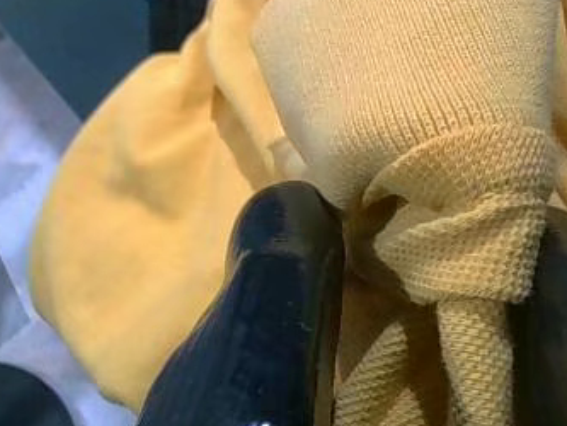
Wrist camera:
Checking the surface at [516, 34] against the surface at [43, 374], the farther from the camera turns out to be the surface at [43, 374].
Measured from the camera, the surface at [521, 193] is 6.9 centimeters away.
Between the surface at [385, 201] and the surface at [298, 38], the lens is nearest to the surface at [385, 201].
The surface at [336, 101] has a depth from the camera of 8.6 centimeters.
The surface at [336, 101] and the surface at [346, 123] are 0.5 centimeters apart.
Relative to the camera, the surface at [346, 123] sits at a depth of 8.2 centimeters.
